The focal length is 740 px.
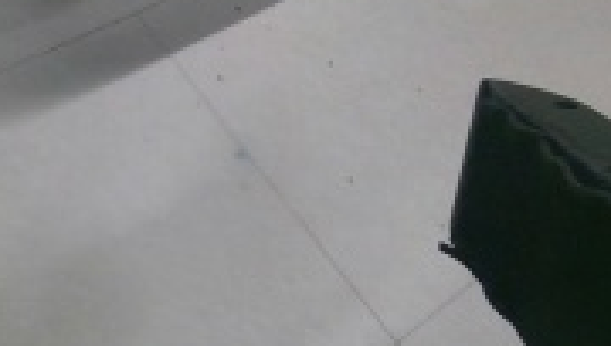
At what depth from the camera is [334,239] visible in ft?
0.52

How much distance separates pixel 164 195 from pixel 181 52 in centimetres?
3.7

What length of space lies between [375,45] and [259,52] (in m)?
0.03

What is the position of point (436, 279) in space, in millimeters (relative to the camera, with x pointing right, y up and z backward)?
(26, -23, -163)

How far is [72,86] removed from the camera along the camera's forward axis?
0.505 ft

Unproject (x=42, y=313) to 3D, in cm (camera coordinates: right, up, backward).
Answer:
(-4.8, -2.6, -12.9)

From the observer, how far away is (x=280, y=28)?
7.15 inches

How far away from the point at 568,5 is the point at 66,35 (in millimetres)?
138

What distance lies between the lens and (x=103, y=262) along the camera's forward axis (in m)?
0.14

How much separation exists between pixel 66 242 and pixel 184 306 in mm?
26

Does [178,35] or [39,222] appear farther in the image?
[178,35]

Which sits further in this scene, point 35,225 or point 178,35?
point 178,35

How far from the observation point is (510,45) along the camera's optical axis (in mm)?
205

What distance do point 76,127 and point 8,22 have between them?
1.21 inches

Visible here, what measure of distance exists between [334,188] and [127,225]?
47 mm

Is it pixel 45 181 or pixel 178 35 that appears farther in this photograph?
pixel 178 35

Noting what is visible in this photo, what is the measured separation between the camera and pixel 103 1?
16.7 cm

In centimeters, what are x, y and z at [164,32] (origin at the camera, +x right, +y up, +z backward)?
(-3.3, 3.3, -16.9)

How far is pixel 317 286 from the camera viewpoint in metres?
0.15

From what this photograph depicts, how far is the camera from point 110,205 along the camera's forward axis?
0.14m

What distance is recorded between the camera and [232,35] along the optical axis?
0.576 feet
